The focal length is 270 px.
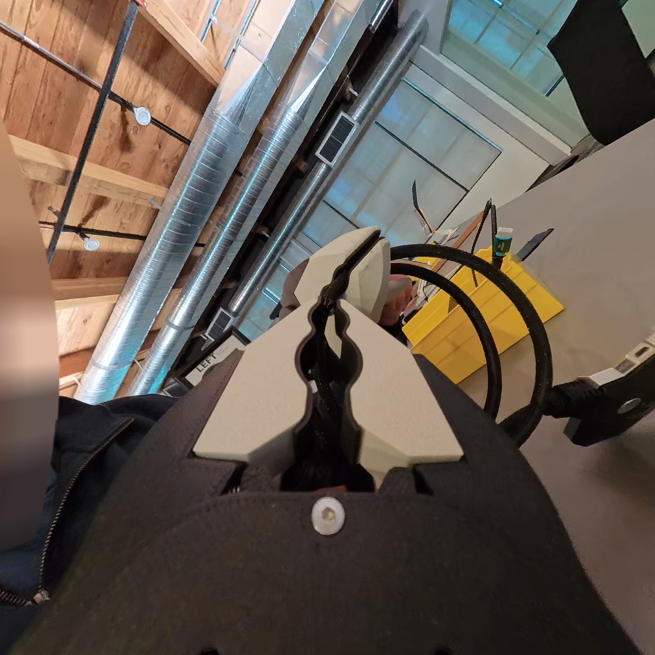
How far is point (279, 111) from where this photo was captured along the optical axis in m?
2.975

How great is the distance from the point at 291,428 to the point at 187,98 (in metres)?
3.637

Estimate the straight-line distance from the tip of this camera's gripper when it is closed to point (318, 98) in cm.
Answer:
382.5

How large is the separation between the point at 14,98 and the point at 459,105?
5274mm

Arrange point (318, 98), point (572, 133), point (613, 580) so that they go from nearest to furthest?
point (613, 580)
point (318, 98)
point (572, 133)

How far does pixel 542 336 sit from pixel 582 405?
0.065 metres

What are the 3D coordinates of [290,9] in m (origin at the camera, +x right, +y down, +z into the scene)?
(-0.296, -2.522, 2.181)

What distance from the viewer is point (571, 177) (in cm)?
75.5

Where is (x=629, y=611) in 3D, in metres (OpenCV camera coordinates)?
(0.156, 0.147, 0.142)

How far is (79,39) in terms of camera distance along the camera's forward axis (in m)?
1.823

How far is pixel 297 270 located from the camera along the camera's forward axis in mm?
200

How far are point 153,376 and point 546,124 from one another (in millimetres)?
6898

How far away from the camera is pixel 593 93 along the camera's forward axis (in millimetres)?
930

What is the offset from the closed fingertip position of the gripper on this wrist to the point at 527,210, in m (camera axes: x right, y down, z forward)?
(0.666, -0.375, 0.765)

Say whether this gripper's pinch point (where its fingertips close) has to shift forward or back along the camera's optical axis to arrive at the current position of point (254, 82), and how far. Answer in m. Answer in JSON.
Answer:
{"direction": "forward", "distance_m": 2.203}

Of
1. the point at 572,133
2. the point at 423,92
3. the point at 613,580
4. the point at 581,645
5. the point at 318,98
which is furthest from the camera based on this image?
the point at 423,92

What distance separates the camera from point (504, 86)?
154.82 inches

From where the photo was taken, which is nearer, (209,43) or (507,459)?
(507,459)

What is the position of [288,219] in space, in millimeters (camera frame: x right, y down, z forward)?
(-653, -1816, 4636)

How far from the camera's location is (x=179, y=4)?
211.2 cm

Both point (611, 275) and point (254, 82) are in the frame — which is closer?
point (611, 275)

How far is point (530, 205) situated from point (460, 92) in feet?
15.817

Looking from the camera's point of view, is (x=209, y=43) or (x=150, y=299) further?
(x=150, y=299)

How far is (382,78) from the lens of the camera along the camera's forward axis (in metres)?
3.898

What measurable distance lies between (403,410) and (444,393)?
0.015 m

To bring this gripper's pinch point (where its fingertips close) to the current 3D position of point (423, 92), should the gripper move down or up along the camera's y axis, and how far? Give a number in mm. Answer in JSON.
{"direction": "up", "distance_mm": 3783}

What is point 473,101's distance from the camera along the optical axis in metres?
4.231
